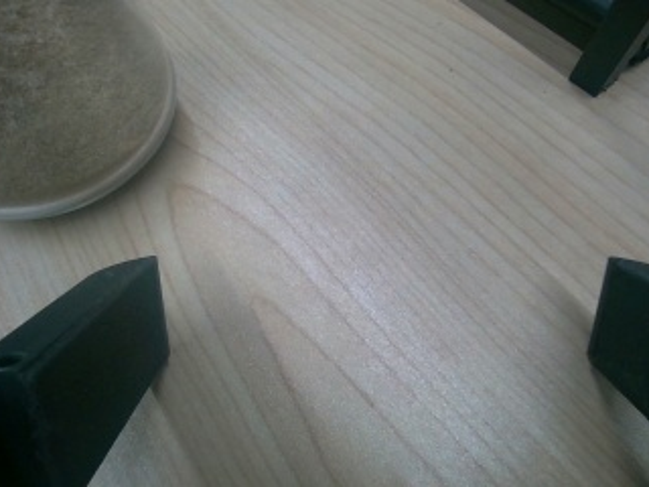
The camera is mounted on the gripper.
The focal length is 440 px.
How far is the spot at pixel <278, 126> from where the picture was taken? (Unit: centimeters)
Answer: Around 16.2 cm.
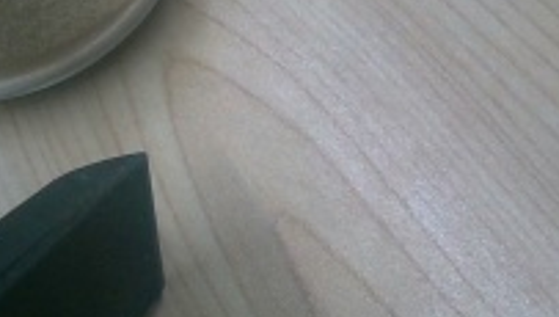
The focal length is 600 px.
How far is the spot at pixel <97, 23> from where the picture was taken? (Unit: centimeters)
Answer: Around 14.2 cm.
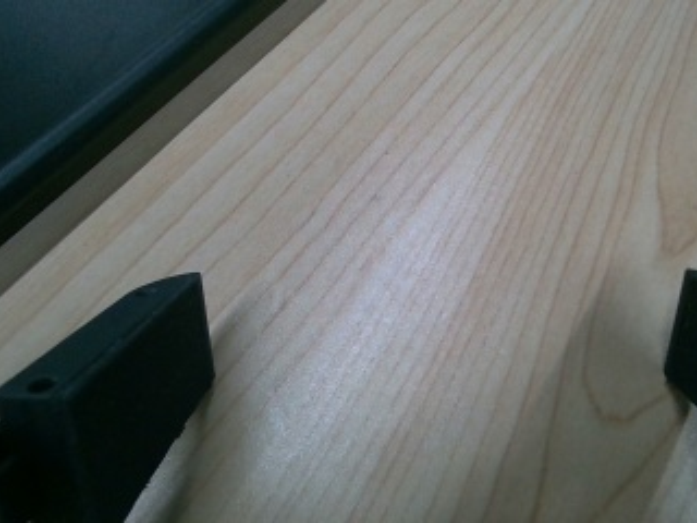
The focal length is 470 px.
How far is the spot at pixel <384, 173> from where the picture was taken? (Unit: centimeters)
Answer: Around 12.7 cm.
